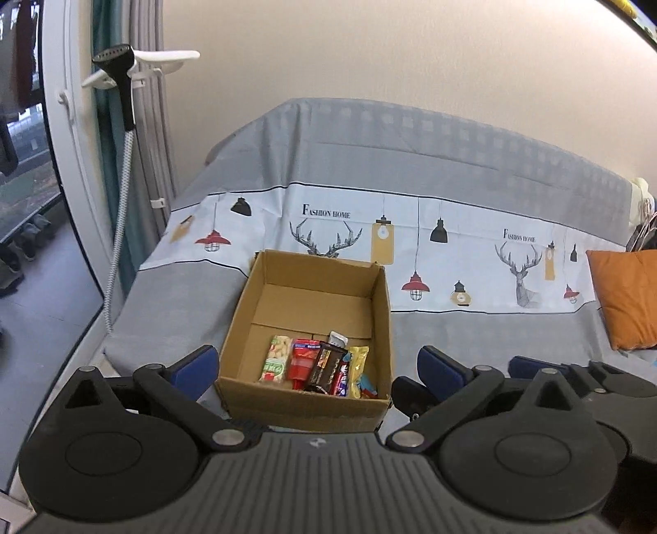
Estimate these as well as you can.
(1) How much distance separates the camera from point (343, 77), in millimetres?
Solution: 816
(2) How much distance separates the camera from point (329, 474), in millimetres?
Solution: 49
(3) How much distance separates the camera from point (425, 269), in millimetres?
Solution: 790
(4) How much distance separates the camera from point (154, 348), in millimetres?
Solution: 416
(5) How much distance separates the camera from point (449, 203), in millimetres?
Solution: 797
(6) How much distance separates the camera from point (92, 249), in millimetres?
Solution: 949
